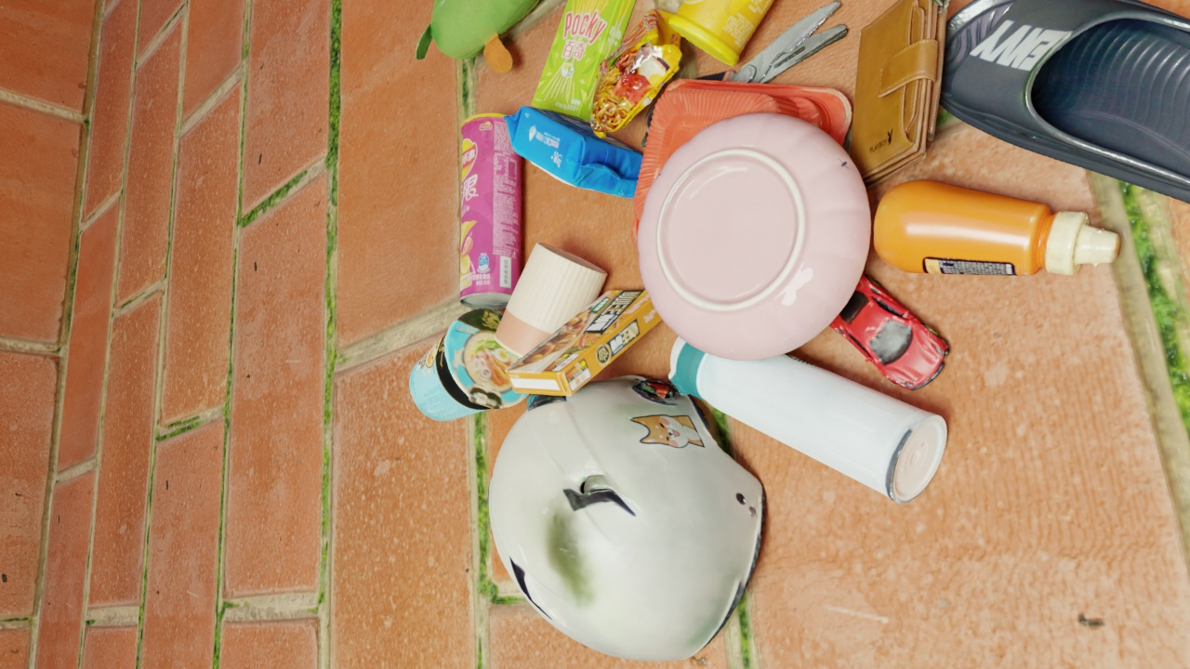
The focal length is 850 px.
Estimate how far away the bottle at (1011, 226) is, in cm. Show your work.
Edges: (872, 230), (1118, 235)
True size across the view ≈ 16.6 cm
Size in the image = √((1118 - 872)² + (235 - 230)²) = 246 px
Distance = focal length × true size / size in the image = 850 × 16.6 / 246 = 57.4 cm
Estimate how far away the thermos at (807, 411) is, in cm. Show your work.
Edges: (676, 339), (937, 470)
True size across the view ≈ 22.5 cm
Size in the image = √((937 - 676)² + (470 - 339)²) = 292 px
Distance = focal length × true size / size in the image = 850 × 22.5 / 292 = 65.5 cm
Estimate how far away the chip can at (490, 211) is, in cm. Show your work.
Edges: (492, 113), (489, 308)
True size across the view ≈ 22.0 cm
Size in the image = √((492 - 489)² + (308 - 113)²) = 195 px
Distance = focal length × true size / size in the image = 850 × 22.0 / 195 = 95.9 cm
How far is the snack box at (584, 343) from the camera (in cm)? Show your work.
Edges: (520, 392), (646, 291)
True size across the view ≈ 14.7 cm
Size in the image = √((646 - 520)² + (392 - 291)²) = 161 px
Distance = focal length × true size / size in the image = 850 × 14.7 / 161 = 77.6 cm
